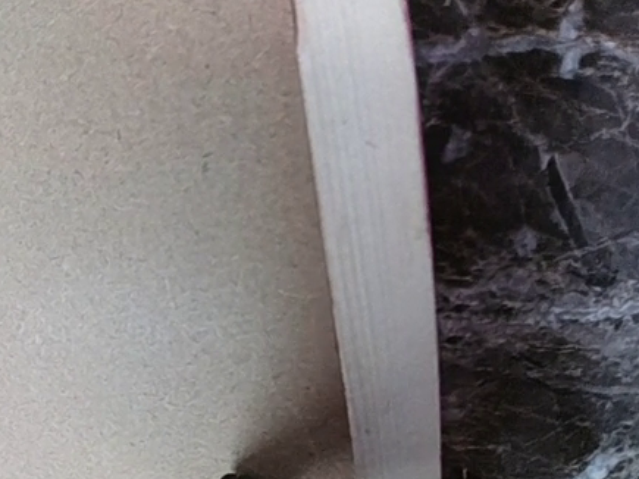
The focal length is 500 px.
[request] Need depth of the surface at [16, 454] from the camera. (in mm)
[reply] 113 millimeters
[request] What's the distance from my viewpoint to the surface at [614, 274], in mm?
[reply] 80 millimeters
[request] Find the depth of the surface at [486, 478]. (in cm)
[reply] 9.8 centimeters
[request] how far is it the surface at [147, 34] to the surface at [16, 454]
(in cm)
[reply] 11.4 centimeters
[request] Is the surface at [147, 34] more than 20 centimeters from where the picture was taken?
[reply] No
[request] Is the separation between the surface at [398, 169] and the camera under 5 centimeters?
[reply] No
